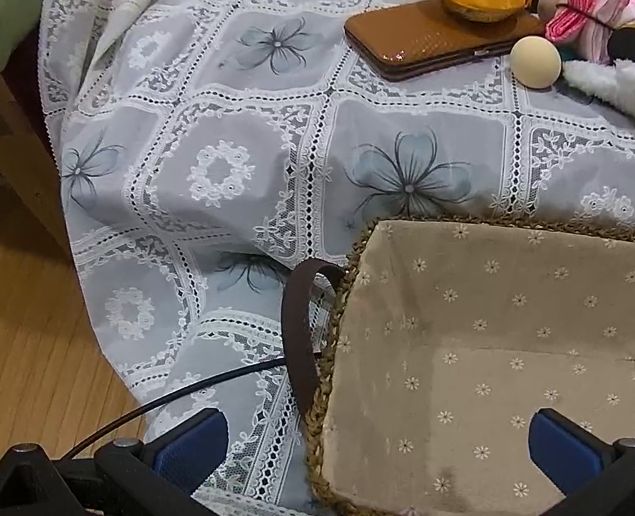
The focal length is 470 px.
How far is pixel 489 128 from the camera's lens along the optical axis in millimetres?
266

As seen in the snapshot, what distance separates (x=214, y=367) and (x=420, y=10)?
306 millimetres

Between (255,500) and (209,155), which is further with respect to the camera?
(209,155)

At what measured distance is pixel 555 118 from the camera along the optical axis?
0.865ft

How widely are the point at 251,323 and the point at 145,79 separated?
0.712ft

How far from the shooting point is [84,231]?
0.335 metres

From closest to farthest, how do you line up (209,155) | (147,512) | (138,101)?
(147,512) → (209,155) → (138,101)

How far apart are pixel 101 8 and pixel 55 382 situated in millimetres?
772

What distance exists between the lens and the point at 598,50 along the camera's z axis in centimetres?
26.3

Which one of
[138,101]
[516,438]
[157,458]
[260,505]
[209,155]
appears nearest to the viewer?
[157,458]

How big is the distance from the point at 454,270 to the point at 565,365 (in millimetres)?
107

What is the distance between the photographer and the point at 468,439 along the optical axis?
10.12 inches

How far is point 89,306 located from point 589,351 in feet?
1.310

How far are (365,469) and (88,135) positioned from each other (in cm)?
32.1

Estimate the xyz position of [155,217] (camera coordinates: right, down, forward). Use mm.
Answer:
(-112, -29, 308)

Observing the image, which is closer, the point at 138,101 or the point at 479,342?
the point at 479,342

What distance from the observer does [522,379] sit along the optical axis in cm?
28.2

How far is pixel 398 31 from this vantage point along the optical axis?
0.316m

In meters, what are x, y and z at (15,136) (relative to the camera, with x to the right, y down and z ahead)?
(-0.398, -0.166, 0.503)

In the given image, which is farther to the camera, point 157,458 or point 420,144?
point 420,144

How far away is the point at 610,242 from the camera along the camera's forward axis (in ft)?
0.814

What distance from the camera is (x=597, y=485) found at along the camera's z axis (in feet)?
0.214

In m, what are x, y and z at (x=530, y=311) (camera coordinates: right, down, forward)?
(0.141, 0.034, 0.286)
